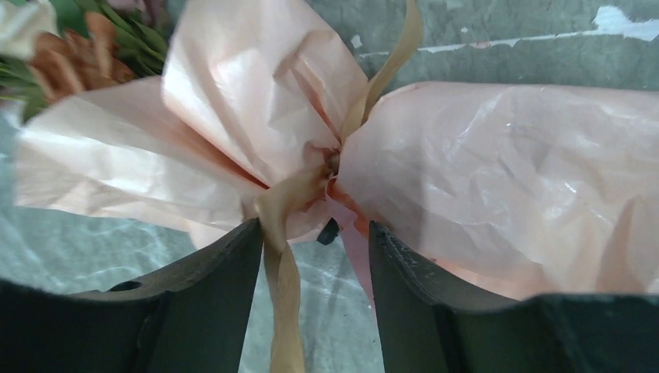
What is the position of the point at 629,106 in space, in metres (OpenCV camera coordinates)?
(0.102, -0.028, 0.113)

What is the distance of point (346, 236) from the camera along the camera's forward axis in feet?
0.56

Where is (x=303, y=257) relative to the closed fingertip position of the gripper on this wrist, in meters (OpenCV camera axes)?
(-0.011, 0.029, 0.078)

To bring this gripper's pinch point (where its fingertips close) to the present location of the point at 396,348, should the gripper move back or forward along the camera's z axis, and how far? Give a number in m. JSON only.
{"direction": "back", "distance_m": 0.060}

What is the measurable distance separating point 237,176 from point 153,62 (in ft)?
0.46

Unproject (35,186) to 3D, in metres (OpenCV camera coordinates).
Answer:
(-0.119, -0.001, 0.135)

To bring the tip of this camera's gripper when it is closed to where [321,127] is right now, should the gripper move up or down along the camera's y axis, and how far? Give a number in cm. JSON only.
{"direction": "up", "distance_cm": 4.6}

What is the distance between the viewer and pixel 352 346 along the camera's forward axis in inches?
8.67

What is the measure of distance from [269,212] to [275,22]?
84 millimetres

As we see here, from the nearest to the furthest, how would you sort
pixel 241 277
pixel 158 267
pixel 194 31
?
pixel 241 277, pixel 194 31, pixel 158 267

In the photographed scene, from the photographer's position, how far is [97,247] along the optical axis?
297 millimetres

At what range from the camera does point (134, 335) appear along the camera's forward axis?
53mm

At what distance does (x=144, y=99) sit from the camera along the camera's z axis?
0.15 metres

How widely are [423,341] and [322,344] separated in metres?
0.18

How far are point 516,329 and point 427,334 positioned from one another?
0.084 ft

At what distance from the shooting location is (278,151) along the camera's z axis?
0.15 meters

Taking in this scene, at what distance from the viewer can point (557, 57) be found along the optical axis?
0.551 feet

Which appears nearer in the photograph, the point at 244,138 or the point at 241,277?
the point at 241,277

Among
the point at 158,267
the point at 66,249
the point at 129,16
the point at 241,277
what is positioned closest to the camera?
the point at 241,277

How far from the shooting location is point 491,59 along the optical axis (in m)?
0.18

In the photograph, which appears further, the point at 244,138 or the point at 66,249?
the point at 66,249

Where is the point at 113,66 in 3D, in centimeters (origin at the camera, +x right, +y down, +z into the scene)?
(-12.8, -7.2, 19.6)

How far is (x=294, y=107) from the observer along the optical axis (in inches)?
5.92

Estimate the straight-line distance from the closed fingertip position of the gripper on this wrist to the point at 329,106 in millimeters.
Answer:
57

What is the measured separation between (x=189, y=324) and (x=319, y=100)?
0.11 metres

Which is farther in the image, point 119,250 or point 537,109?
point 119,250

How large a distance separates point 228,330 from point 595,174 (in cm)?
13.9
